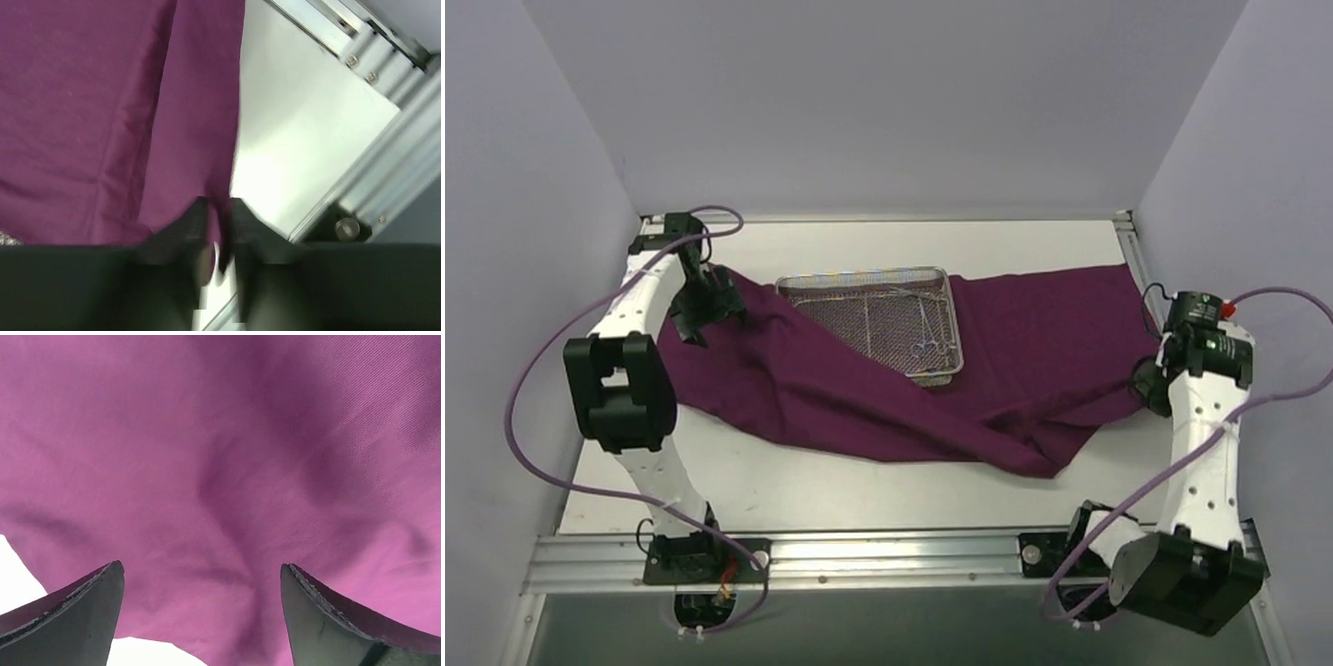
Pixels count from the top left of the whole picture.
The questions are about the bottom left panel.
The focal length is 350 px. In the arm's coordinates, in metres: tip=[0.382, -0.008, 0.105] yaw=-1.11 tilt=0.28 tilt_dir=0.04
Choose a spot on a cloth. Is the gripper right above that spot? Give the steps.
Cloth: pixel (225, 472)
Spot straight below the gripper: (193, 476)
Error right in the picture: about 0.019 m
Error up in the picture: about 0.007 m
Picture right, in the arm's axes = (cos(yaw), sin(yaw)) = (cos(-1.11), sin(-1.11)) = (0.445, -0.896)
Picture up, in the arm's axes = (-sin(yaw), cos(yaw)) = (0.896, 0.445)
Move = error right * picture right + error up * picture up = 0.019 * (0.445, -0.896) + 0.007 * (0.896, 0.445) = (0.015, -0.014) m
Target = tip + move = (0.382, -0.008) + (0.015, -0.014) = (0.397, -0.022) m
Distance to move = sqrt(0.015^2 + (-0.014)^2) = 0.021 m
Lined up (within 0.02 m)? 0.021 >= 0.02, so no
